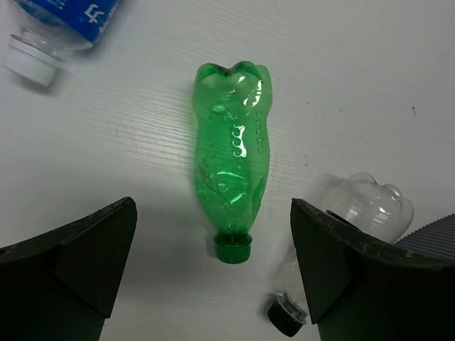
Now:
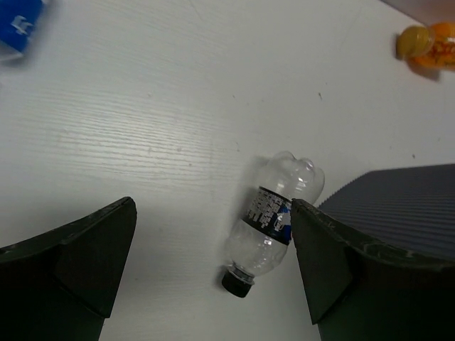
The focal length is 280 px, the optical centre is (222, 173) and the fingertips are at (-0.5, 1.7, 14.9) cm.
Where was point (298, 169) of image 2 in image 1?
[380, 197]
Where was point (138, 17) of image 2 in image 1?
[213, 11]
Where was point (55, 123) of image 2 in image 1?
[115, 117]
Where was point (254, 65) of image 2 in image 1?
[336, 69]
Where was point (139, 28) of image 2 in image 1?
[212, 23]
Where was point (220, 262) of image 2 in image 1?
[269, 289]
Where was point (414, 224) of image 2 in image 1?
out of view
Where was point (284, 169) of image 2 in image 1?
[361, 194]
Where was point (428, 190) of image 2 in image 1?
out of view
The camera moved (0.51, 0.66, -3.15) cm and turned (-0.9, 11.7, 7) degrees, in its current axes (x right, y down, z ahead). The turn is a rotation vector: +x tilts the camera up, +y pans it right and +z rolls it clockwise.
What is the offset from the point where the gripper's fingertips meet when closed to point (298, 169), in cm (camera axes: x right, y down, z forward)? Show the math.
Same point in image 1: (380, 197)
Lens distortion: small, but the shift is too small to rely on once the turn is undone
Depth ≈ 27.6 cm
Right of the camera = (x − centre x) × depth / focal length = (298 − 222) × 27.6 / 280 = 7.5 cm
Down from the camera = (y − centre y) × depth / focal length = (169 − 173) × 27.6 / 280 = -0.4 cm
Offset = (right, down, depth) − fingertips = (7.5, -0.4, 27.6) − (-0.5, 1.7, 14.9) = (8.0, -2.1, 12.7) cm
Between the fingers? no
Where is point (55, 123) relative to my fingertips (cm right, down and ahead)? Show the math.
Same point in image 1: (115, 117)
Lens distortion: small, but the shift is too small to rely on once the turn is undone
Depth ≈ 24.3 cm
Right of the camera = (x − centre x) × depth / focal length = (55 − 222) × 24.3 / 280 = -14.5 cm
Down from the camera = (y − centre y) × depth / focal length = (123 − 173) × 24.3 / 280 = -4.3 cm
Offset = (right, down, depth) − fingertips = (-14.5, -4.3, 24.3) − (-0.5, 1.7, 14.9) = (-14.0, -6.0, 9.4) cm
Between the fingers? no
